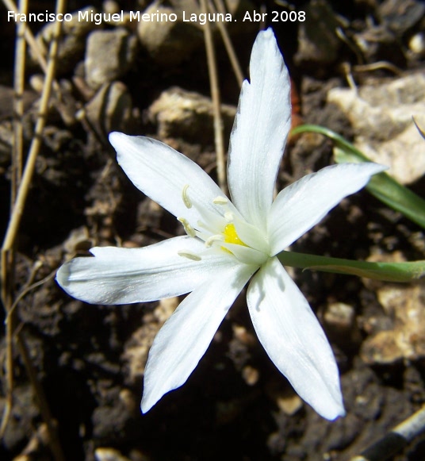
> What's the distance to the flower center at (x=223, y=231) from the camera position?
around 75 millimetres
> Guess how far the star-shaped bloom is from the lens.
around 71 millimetres
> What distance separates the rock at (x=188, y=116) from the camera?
around 95 millimetres
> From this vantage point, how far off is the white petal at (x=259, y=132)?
around 70 millimetres
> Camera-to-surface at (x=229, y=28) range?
around 101 millimetres
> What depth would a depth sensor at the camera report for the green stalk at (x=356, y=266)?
around 71 millimetres
